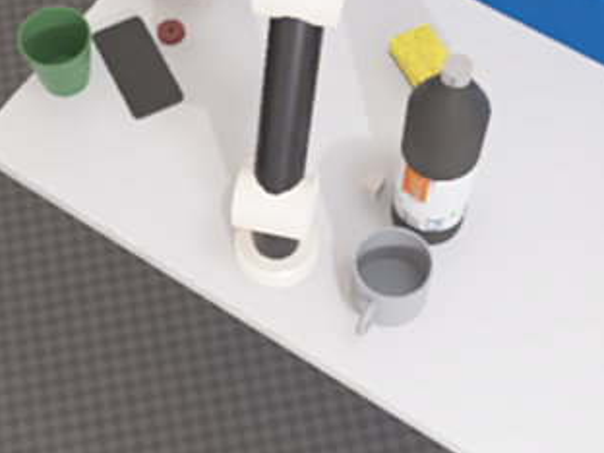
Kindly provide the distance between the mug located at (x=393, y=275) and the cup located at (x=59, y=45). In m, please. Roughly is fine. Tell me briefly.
Close to 0.5 m.
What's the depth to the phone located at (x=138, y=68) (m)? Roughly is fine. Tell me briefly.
Its depth is about 1.6 m.
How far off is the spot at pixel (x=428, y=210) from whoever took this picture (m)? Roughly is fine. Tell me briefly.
Looks like 1.4 m.
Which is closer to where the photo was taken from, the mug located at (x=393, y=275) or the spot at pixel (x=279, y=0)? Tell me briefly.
I'd say the spot at pixel (x=279, y=0).
